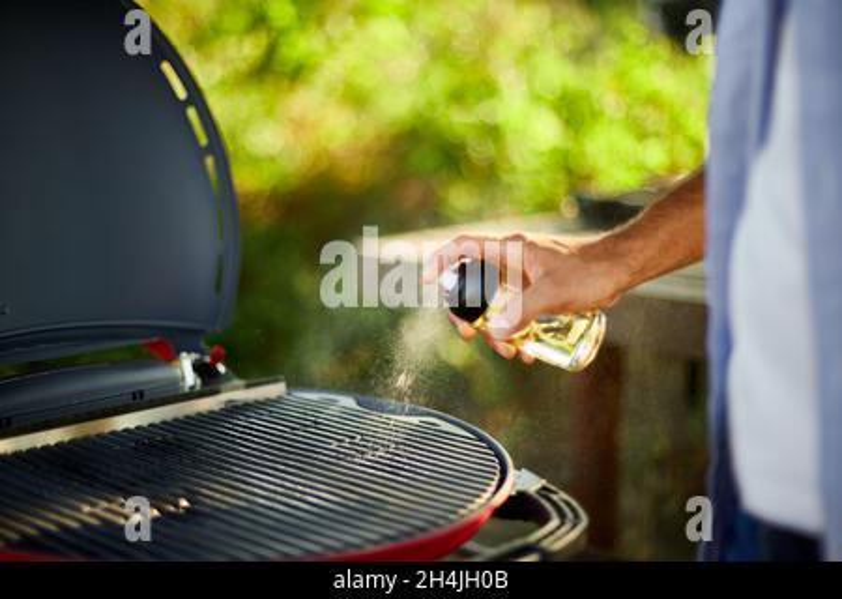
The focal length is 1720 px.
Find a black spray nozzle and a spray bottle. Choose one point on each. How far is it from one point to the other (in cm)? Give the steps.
Black spray nozzle: pixel (470, 289), depth ≈ 143.6 cm
Spray bottle: pixel (537, 334), depth ≈ 151.3 cm
Difference across the image ≈ 7.3 cm
Depth difference = 151.3 - 143.6 = 7.7 cm
Distance = sqrt(difference across the image^2 + depth difference^2) = sqrt(7.3^2 + 7.7^2) = 10.6 cm
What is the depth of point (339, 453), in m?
1.486
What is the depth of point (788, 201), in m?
1.204
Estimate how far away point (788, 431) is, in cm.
121.0
